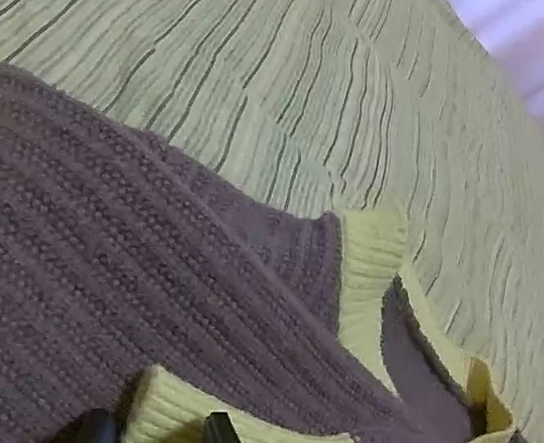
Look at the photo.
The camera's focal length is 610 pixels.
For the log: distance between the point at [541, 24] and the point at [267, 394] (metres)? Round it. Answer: Approx. 1.30 m
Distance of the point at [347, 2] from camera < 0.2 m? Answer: No
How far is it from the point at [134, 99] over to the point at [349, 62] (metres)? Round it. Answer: Approx. 0.21 m
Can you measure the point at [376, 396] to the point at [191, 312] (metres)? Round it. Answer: Approx. 0.08 m
